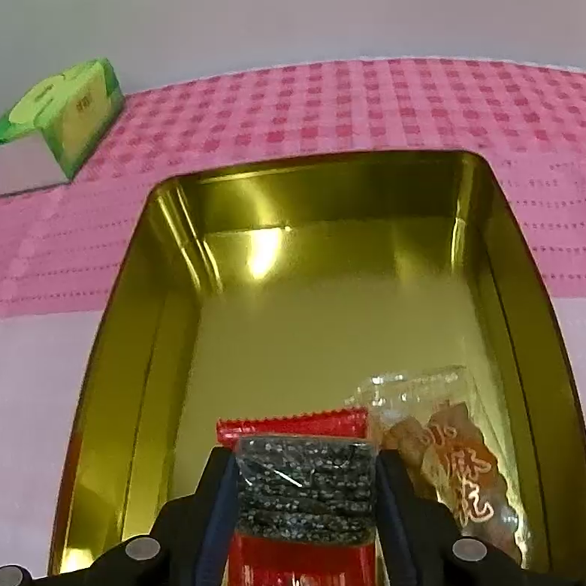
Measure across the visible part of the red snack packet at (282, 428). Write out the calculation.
Real size ≈ 6.1 cm
Endpoints: (216, 434), (367, 421)
Apparent size = √((367 − 216)² + (434 − 421)²) = 152 px
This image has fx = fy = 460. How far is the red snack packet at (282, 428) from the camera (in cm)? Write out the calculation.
Depth = focal length × real size / apparent size = 460 × 6.1 / 152 = 18.5 cm
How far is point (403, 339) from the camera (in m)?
0.208
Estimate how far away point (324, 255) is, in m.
0.241
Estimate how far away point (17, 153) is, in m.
0.307
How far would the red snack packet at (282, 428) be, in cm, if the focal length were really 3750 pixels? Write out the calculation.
Depth = focal length × real size / apparent size = 3750 × 6.1 / 152 = 150.5 cm
